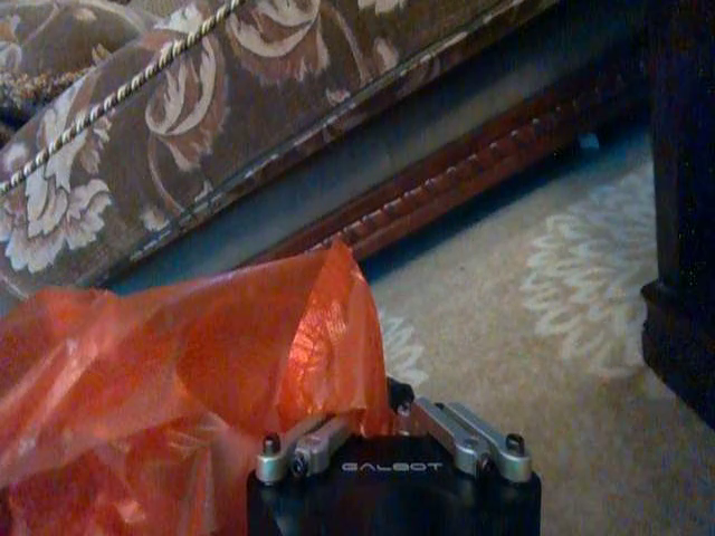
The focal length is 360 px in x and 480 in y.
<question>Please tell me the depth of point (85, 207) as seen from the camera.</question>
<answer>0.539 m.</answer>
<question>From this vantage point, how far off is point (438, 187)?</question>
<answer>0.650 m.</answer>
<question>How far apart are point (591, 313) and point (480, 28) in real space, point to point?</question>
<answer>0.326 m.</answer>
